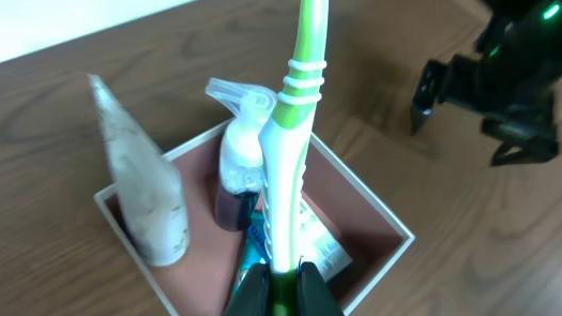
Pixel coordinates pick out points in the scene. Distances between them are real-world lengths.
| Euclidean the spot at pixel 452,223–the spot at pixel 136,296 | 14.3 inches |
| depth order the spot at pixel 288,302 vs the spot at pixel 212,167 - farther | the spot at pixel 212,167 |
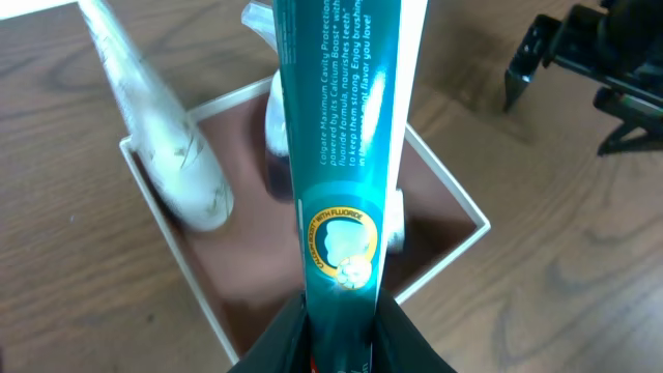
| Euclidean the spot at pixel 426,132–the spot at pixel 153,210 | 11.3 inches |
| depth order the spot at pixel 153,210 vs the spot at pixel 426,132 - farther | the spot at pixel 426,132 |
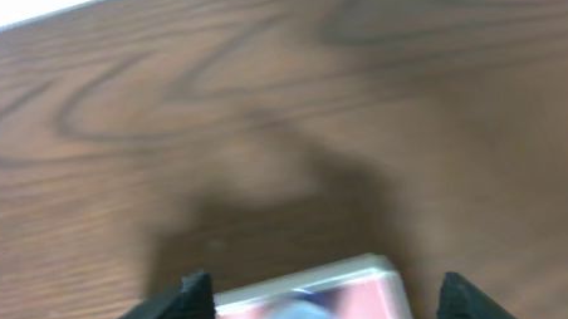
| Euclidean the spot at pixel 210,8–the spot at pixel 131,38 | 2.9 inches |
| depth order the spot at pixel 559,81 vs the spot at pixel 60,302 - farther | the spot at pixel 60,302 |
